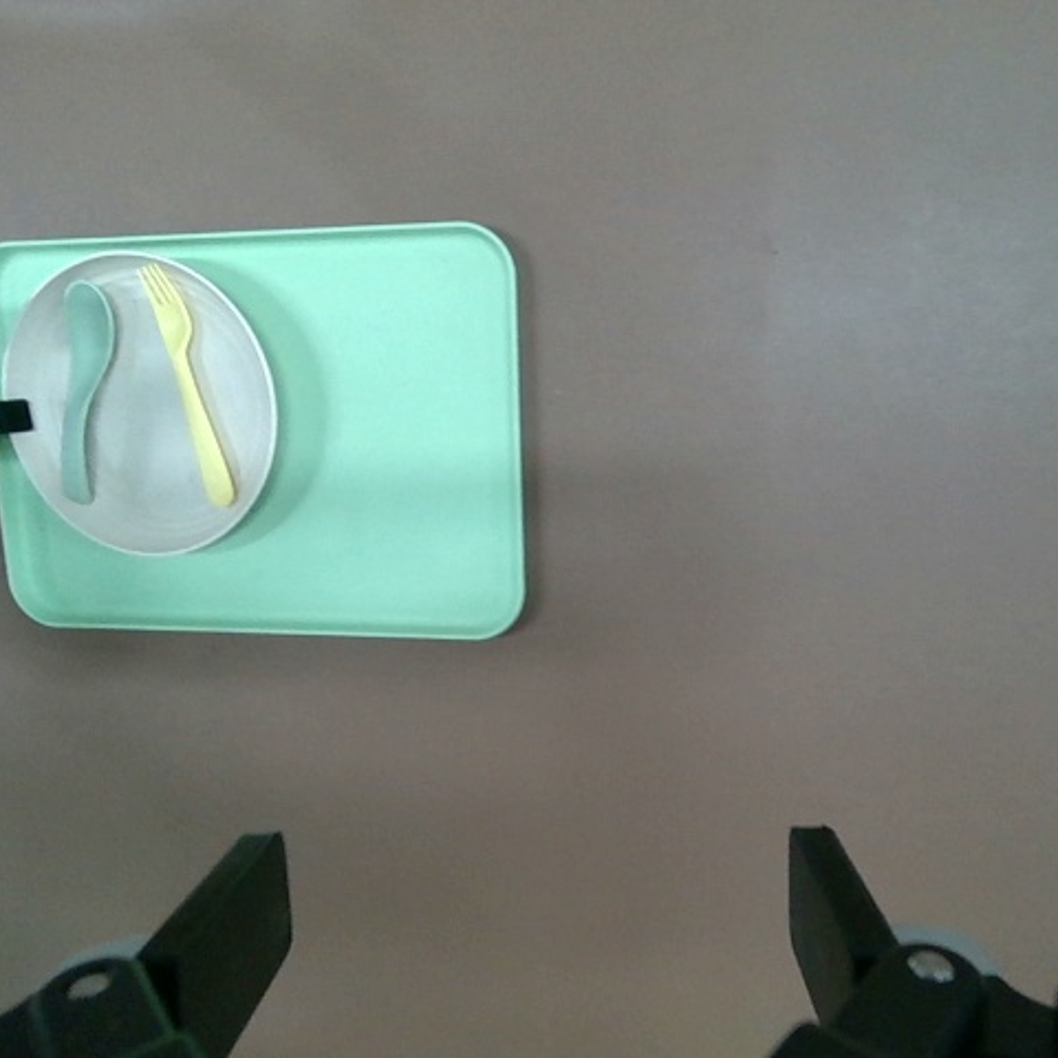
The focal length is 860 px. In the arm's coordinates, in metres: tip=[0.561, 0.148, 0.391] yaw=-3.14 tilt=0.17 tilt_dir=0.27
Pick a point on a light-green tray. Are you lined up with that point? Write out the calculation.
Light-green tray: at (382, 530)
Going straight down, the gripper lands at: (673, 526)
Error right in the image ≈ -0.195 m
Error up in the image ≈ -0.004 m
Image right, in the arm's axes = (cos(yaw), sin(yaw)) = (cos(-3.14), sin(-3.14)) = (-1.000, -0.002)
Image up, in the arm's axes = (-sin(yaw), cos(yaw)) = (0.002, -1.000)
Move = error right * image right + error up * image up = -0.195 * (-1.000, -0.002) + (-0.004) * (0.002, -1.000) = (0.195, 0.004) m
Goal = tip + move = (0.561, 0.148) + (0.195, 0.004) = (0.756, 0.152) m
Length of the move = sqrt(0.195^2 + 0.004^2) = 0.195 m
Lined up (within 0.02 m)? 0.195 >= 0.02, so no
